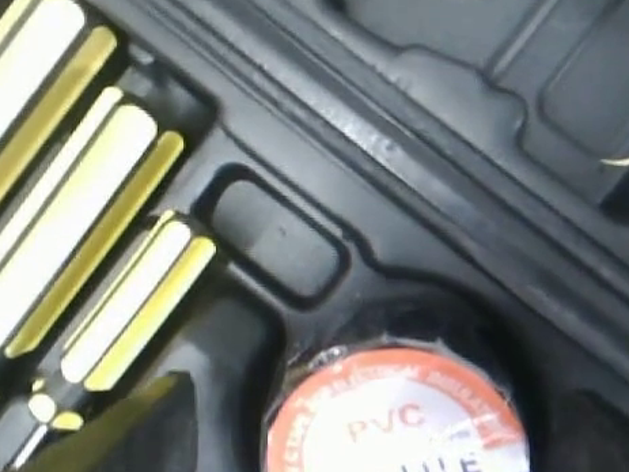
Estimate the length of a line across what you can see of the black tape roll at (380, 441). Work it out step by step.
Actual size: about 5.0 cm
Opposite edges: (262, 460), (520, 419)
Size in pixels = sqrt((520 - 262)^2 + (460 - 419)^2) = 261 px
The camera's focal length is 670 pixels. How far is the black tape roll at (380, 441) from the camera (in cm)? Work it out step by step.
Distance from the camera = focal length * actual size / size in pixels = 670 * 5.0 / 261 = 12.8 cm
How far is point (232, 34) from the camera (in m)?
0.131
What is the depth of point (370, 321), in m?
0.134
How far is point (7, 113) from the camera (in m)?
0.142
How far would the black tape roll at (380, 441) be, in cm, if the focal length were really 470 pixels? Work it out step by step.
Distance from the camera = focal length * actual size / size in pixels = 470 * 5.0 / 261 = 9.0 cm
